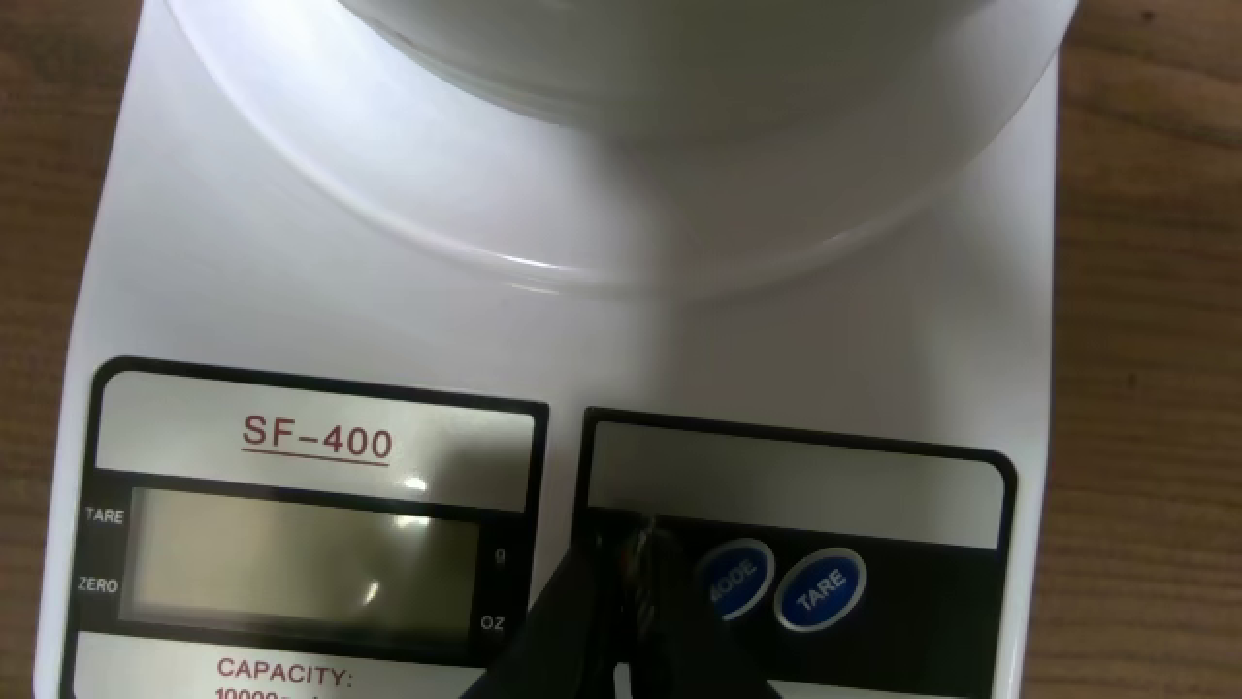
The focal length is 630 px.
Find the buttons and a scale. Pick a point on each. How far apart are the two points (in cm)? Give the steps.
Buttons: pixel (736, 575), depth ≈ 9.7 cm
Scale: pixel (585, 350), depth ≈ 9.6 cm
Difference across the image ≈ 4.2 cm
Depth difference = 9.7 − 9.6 = 0.1 cm
Distance = √(difference across the image² + depth difference²) = √(4.2² + 0.1²) = 4.2 cm
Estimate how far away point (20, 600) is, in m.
0.109
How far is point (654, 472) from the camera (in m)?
0.096
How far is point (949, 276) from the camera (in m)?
0.100
